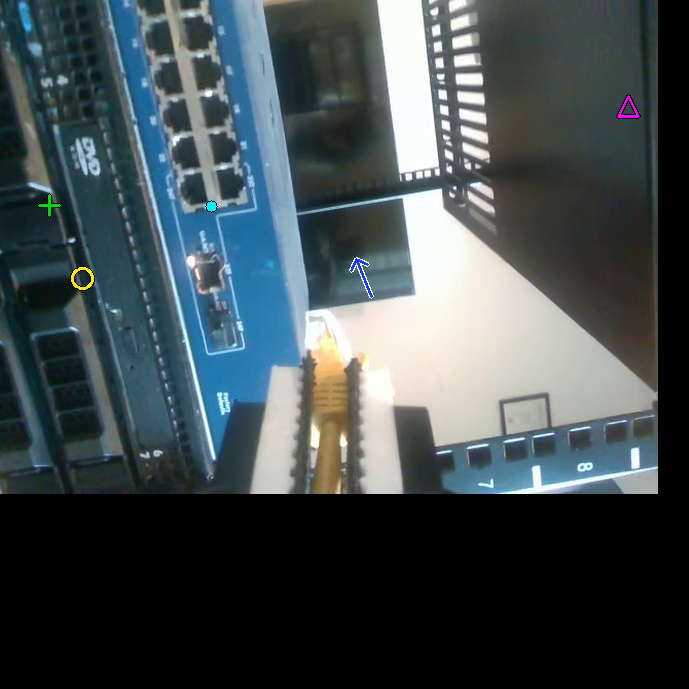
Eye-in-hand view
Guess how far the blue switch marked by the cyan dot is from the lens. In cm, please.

Roughly 24.8 cm.

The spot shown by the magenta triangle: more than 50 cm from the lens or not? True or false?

false

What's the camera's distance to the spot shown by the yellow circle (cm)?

24.0 cm from the camera.

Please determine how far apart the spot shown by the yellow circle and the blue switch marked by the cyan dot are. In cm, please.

Roughly 5.5 cm.

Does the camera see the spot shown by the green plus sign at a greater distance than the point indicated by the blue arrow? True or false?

false

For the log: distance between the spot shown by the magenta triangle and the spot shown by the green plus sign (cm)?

Just about 23.6 cm.

